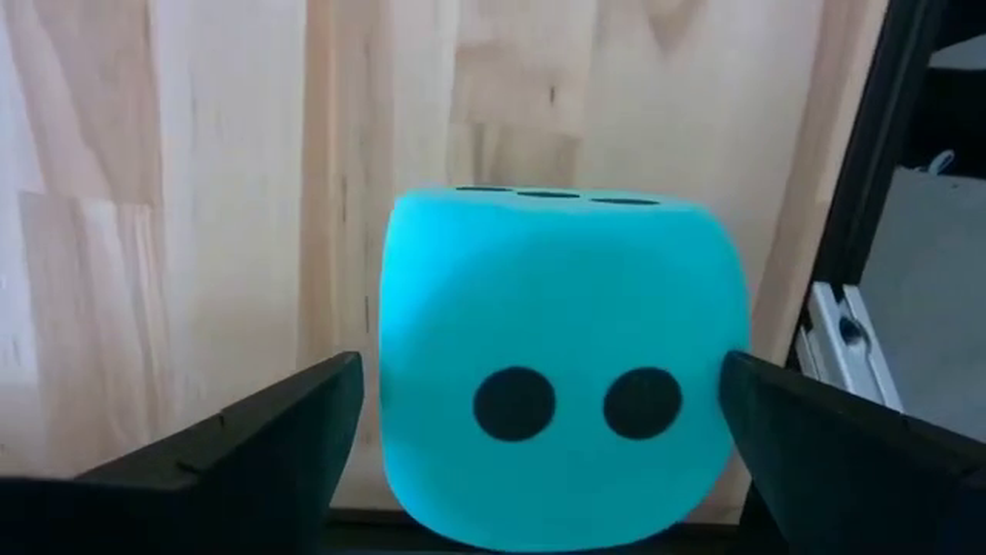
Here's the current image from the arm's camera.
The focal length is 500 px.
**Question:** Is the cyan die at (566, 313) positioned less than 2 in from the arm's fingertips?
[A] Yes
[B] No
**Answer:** [A]

